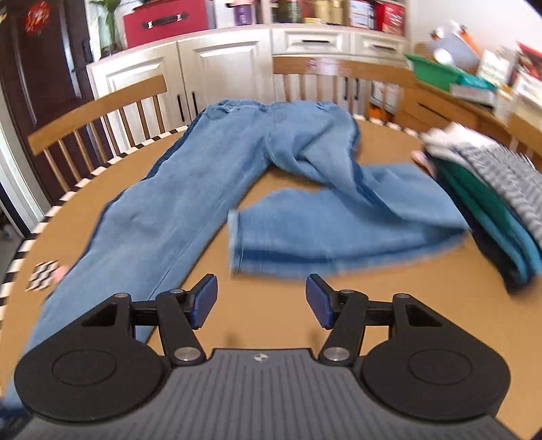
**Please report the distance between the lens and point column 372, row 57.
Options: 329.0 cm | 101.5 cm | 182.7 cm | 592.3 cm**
101.5 cm

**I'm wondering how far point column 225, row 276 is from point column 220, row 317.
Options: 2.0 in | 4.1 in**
2.0 in

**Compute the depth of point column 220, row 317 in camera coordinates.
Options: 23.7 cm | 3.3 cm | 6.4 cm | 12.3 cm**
23.7 cm

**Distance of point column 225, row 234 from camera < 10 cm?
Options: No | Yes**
No

